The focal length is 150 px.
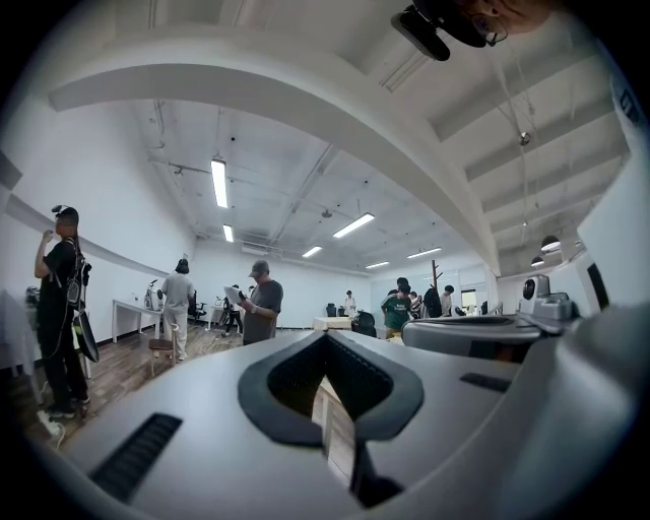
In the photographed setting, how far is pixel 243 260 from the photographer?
509.3 centimetres

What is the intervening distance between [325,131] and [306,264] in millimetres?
5591

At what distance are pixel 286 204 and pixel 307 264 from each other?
3089 mm

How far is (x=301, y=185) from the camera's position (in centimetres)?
287.1

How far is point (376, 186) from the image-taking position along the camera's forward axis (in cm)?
295.8

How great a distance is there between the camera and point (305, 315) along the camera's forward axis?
5854mm

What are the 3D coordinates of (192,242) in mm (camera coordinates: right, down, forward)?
(-4301, -429, 4044)

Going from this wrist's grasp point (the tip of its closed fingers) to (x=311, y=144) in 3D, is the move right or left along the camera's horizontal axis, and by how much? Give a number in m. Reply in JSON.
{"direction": "left", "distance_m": 0.209}

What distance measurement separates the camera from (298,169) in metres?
2.46

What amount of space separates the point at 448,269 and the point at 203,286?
847.3 cm

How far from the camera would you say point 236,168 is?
2304 mm

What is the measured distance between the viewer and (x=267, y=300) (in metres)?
1.48

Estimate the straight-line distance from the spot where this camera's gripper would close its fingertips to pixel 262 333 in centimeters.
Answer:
158.7

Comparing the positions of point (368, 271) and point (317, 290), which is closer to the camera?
point (317, 290)

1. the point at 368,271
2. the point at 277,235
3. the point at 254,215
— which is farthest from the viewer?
the point at 368,271

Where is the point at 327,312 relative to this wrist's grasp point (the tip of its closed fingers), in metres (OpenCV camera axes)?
(0.113, 2.365, 6.115)

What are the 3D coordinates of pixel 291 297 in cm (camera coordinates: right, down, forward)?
(-127.2, 162.6, 574.3)

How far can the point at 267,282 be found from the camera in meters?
1.60

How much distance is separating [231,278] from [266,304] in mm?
4249

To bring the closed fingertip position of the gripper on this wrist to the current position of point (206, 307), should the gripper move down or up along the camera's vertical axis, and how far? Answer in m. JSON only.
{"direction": "down", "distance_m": 1.665}

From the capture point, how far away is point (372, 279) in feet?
23.92

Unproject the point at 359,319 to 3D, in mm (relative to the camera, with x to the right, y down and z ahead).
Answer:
(393, 734, 1645)

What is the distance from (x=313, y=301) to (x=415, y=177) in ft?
19.20

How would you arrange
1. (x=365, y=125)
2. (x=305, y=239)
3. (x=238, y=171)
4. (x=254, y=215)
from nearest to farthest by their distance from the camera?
(x=365, y=125)
(x=238, y=171)
(x=254, y=215)
(x=305, y=239)

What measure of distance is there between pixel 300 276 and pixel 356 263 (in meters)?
2.96

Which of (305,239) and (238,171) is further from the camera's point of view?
(305,239)

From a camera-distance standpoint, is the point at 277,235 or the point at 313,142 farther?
the point at 277,235
